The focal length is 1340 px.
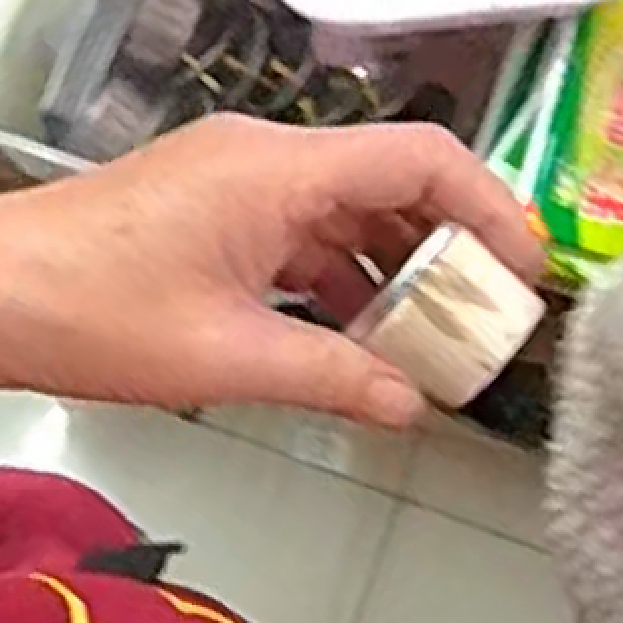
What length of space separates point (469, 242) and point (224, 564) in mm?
1116

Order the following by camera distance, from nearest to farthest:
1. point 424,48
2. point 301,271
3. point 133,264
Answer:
point 133,264, point 301,271, point 424,48

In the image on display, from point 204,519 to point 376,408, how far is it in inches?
42.98

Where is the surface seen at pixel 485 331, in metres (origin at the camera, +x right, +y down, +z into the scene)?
(0.042, 0.005, 0.322)

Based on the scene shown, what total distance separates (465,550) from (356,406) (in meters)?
1.015

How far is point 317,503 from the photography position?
4.539 ft

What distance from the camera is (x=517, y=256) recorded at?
326mm

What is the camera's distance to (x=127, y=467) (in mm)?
1412

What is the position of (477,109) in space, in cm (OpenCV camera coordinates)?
(10.4, -12.6, 82.6)

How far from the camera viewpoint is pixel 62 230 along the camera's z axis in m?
0.315

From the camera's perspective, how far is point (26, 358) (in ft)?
1.026

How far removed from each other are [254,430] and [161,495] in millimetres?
117

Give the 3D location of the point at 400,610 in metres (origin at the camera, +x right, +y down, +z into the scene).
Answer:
(0.088, 0.292, 1.331)

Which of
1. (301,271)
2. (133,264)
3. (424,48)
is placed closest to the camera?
(133,264)

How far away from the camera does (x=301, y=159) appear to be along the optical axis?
313 millimetres

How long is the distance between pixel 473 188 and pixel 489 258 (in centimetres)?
1.8

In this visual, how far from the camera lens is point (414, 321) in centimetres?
32.1

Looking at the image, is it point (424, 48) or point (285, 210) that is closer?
point (285, 210)

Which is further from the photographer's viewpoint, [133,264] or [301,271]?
[301,271]

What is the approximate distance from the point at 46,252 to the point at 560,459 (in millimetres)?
141

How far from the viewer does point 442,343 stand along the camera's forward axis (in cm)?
32.2

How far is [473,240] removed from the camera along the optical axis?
0.325 metres
